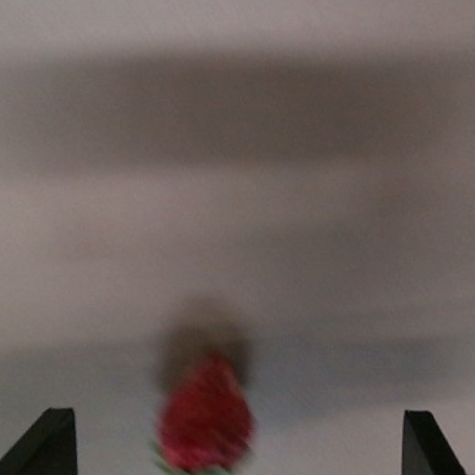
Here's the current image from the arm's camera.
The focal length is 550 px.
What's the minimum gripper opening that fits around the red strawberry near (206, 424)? 2.8 cm
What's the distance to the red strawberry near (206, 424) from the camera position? 16.6 cm
